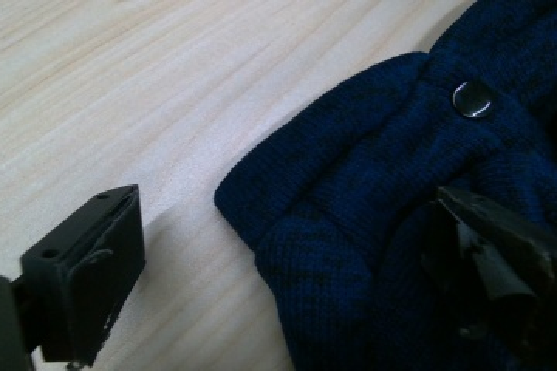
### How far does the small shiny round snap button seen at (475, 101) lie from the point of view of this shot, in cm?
roughly 10.1 centimeters

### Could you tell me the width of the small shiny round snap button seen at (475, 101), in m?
roughly 0.012 meters

